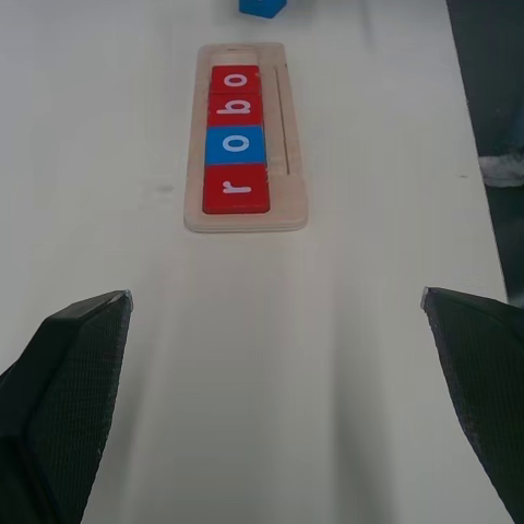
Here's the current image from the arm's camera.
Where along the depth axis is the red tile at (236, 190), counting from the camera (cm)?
About 22.0cm.

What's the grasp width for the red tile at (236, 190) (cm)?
Maybe 3.2cm.

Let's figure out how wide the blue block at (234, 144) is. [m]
roughly 0.032m

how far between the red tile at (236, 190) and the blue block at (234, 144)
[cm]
Estimated: 3.4cm.

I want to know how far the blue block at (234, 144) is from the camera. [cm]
It's roughly 23.9cm from the lens.

